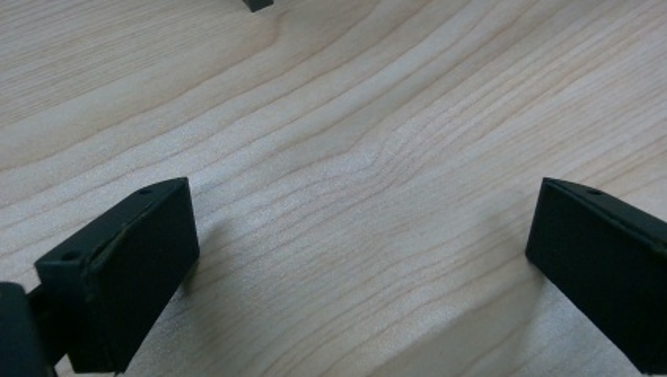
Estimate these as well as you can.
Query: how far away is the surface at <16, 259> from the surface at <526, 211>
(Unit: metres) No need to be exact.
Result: 0.20 metres or so.
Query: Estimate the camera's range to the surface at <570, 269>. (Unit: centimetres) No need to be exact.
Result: That's 8 centimetres.
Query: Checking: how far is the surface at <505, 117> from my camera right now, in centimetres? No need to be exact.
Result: Looks like 15 centimetres.
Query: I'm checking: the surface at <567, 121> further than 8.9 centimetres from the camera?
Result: yes
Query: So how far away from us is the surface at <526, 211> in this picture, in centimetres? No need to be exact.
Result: It's roughly 13 centimetres from the lens.
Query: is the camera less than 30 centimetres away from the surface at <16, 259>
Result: yes
